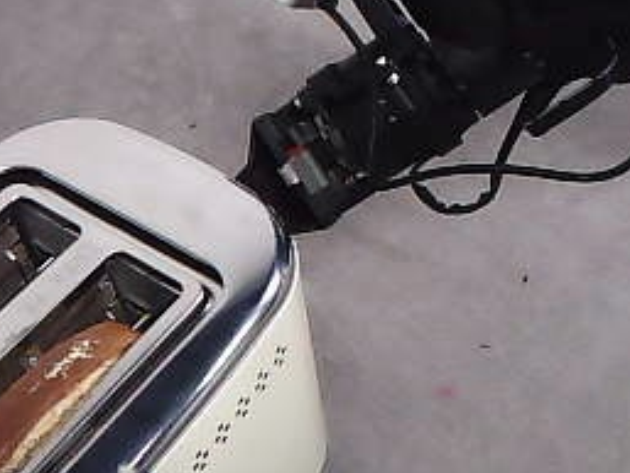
Q: Kindly provide the distance between point (248, 302) and point (261, 258). Use m.
A: 0.021 m
Q: Kindly provide the distance between point (351, 383) and point (366, 420). Use m.
A: 0.025 m
Q: Kindly provide the distance between point (99, 69) and point (145, 432). Use m.
A: 0.435 m
Q: Give me the range from the camera to point (248, 302). Use m.
A: 0.426 m
Q: Is point (99, 69) or point (366, 420) the nearer one?
A: Point (366, 420)
Q: At what distance from the camera does point (261, 258) appear (m)?
A: 0.438 m
